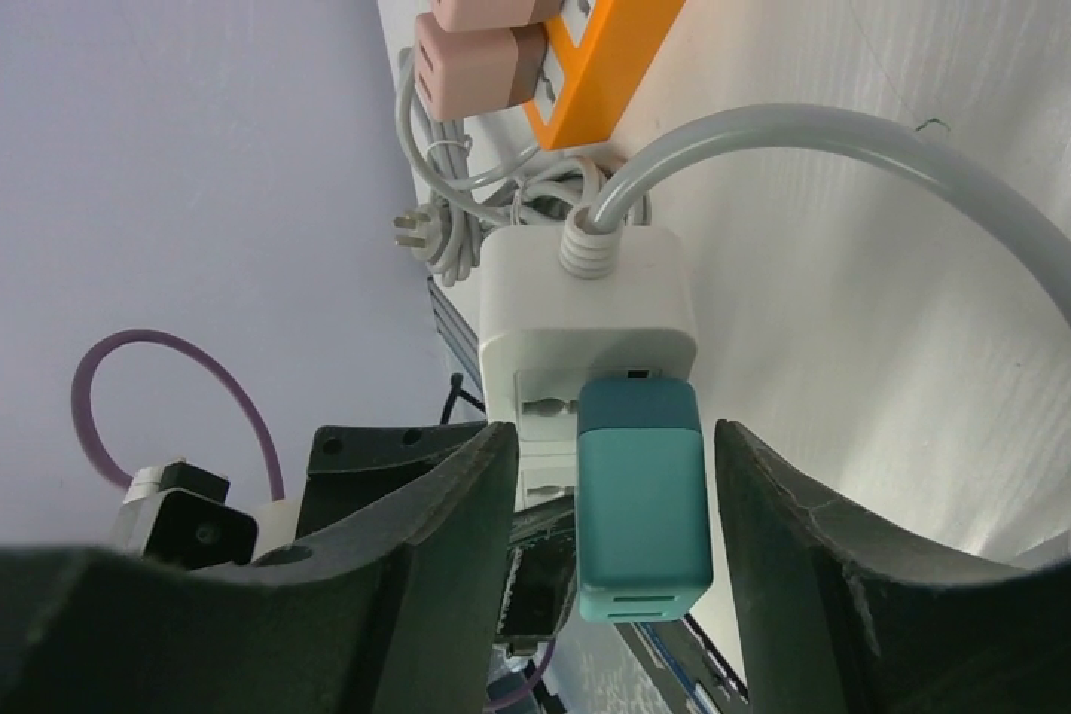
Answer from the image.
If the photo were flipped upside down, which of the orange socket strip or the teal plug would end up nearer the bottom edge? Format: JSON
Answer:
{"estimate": "the orange socket strip"}
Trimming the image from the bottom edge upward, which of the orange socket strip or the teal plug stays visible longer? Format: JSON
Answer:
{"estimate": "the orange socket strip"}
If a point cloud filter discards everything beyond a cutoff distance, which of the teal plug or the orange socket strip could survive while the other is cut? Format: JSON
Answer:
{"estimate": "the teal plug"}
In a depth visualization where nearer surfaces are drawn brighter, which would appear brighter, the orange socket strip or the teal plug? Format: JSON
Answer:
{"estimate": "the teal plug"}
